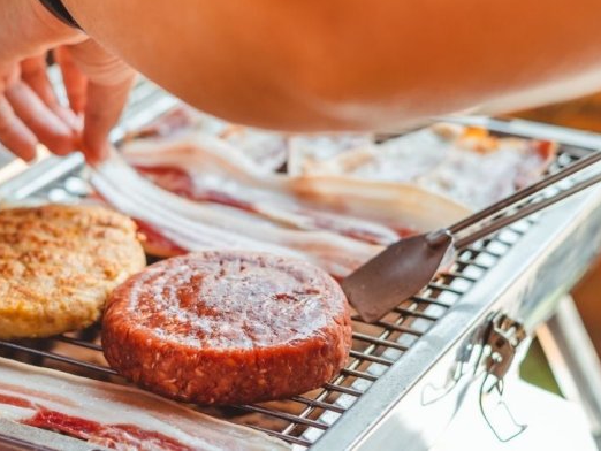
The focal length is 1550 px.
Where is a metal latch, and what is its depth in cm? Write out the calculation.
Location: (496, 372)
Endpoints: (499, 440), (501, 314)
Span in pixels = sqrt((501 - 499)**2 + (440 - 314)**2) = 126 px
Real span ~ 5.8 cm
Depth = focal length * real span / span in pixels = 1550 * 5.8 / 126 = 71.3 cm
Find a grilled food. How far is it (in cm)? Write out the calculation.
Location: (228, 328)
Endpoints: (104, 330), (350, 326)
Span in pixels = sqrt((350 - 104)**2 + (330 - 326)**2) = 246 px
Real span ~ 10.6 cm
Depth = focal length * real span / span in pixels = 1550 * 10.6 / 246 = 66.8 cm
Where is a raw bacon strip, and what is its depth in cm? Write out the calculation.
Location: (289, 196)
Endpoints: (123, 154), (462, 216)
Span in pixels = sqrt((462 - 123)**2 + (216 - 154)**2) = 345 px
Real span ~ 18.8 cm
Depth = focal length * real span / span in pixels = 1550 * 18.8 / 345 = 84.5 cm
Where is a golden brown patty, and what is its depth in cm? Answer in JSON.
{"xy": [27, 269], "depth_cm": 73.0}
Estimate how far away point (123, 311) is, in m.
0.684
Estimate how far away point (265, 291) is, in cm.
69.8
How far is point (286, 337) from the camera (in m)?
0.659
